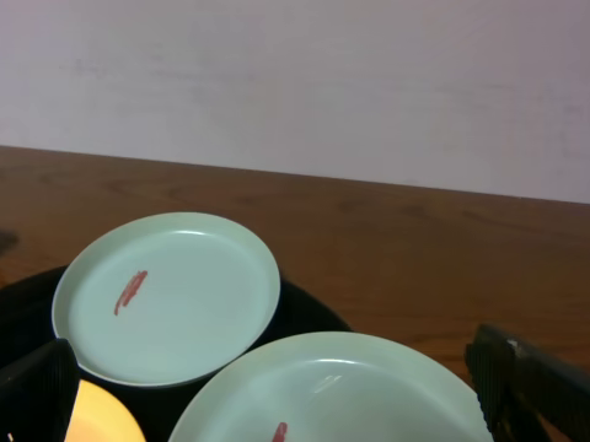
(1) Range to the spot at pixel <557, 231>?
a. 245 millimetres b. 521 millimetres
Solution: b.
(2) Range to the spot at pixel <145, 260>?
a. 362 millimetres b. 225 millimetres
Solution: a.
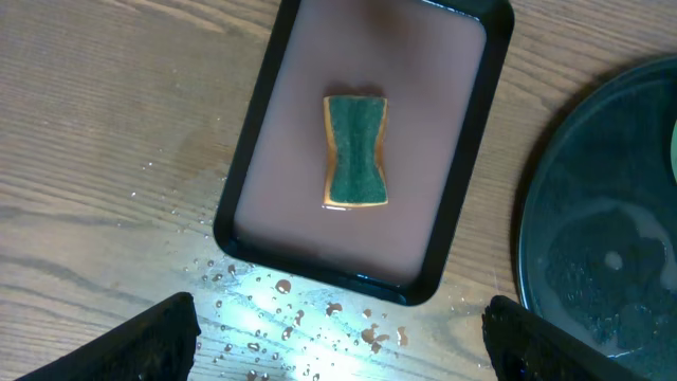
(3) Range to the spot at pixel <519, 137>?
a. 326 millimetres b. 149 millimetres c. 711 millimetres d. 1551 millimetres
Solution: a.
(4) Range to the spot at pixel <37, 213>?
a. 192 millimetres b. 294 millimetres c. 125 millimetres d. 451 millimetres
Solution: b.
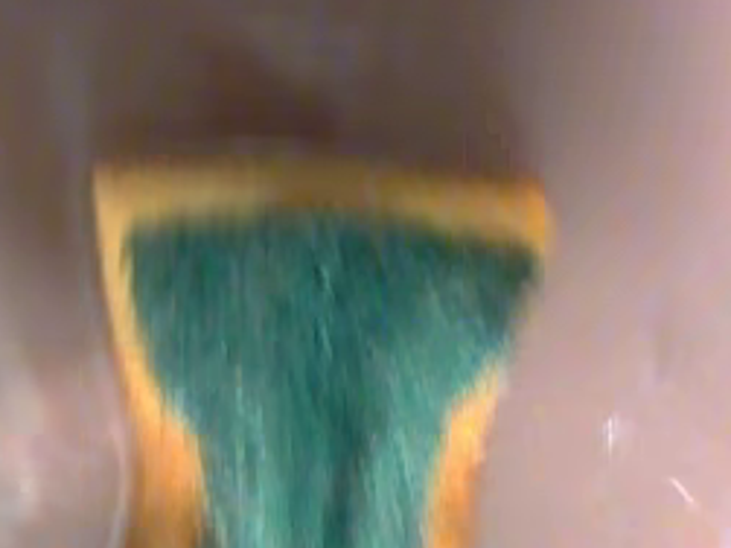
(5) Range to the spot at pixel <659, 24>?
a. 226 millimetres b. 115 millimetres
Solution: b.
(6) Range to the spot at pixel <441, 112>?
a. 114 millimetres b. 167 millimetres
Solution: a.
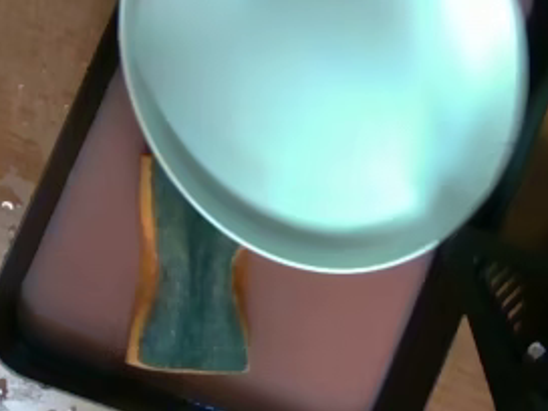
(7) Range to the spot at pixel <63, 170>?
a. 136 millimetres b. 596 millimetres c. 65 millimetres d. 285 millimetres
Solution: d.
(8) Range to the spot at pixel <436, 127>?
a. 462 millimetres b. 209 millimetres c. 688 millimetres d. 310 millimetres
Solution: d.
